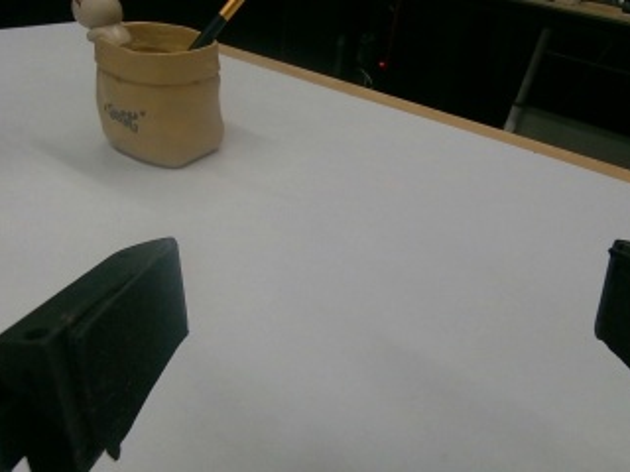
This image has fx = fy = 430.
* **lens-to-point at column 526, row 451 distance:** 15.5cm.
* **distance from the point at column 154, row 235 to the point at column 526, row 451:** 20.8cm.
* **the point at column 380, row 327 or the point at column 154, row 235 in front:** The point at column 380, row 327.
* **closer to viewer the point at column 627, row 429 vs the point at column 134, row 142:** The point at column 627, row 429.
